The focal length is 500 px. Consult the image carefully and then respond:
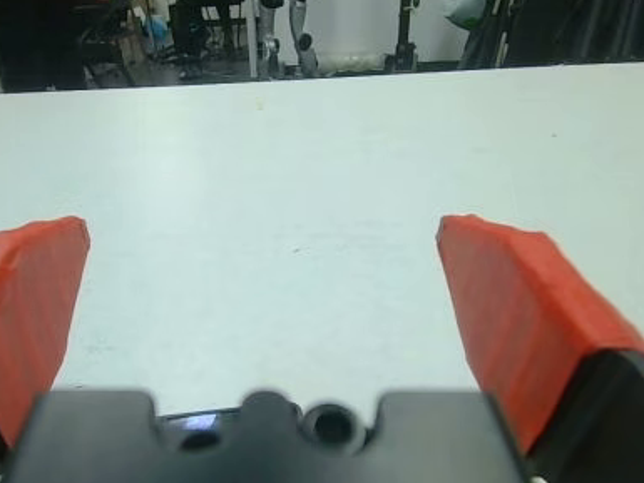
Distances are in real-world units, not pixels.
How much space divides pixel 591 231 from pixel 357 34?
2966 millimetres

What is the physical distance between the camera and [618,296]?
0.784 ft

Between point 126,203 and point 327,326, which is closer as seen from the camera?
point 327,326

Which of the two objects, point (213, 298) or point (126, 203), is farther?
point (126, 203)

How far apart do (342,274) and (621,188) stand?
0.655ft

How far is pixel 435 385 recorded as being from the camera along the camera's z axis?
19.2 cm

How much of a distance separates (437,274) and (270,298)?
8.4 cm

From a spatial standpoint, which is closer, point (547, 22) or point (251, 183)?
point (251, 183)

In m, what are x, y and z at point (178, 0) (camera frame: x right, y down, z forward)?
(-0.901, -1.501, 3.132)

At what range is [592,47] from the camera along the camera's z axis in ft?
6.342

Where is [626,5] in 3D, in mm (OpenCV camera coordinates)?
(1033, -804, 1897)

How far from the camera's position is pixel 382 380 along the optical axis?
19.4 centimetres

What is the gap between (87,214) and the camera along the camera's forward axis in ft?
1.066

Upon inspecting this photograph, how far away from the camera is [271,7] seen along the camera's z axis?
8.150 ft

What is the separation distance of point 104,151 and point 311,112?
20.5cm

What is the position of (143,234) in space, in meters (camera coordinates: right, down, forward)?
(-0.111, -0.004, 0.301)

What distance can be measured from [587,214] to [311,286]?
172 mm

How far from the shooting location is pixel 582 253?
273mm

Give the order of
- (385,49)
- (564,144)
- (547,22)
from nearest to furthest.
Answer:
(564,144), (547,22), (385,49)

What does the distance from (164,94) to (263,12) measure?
7.713ft

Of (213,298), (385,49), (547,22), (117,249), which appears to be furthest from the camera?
(385,49)

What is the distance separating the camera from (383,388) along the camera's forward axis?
7.48 inches

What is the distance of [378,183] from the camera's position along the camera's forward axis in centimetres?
35.8
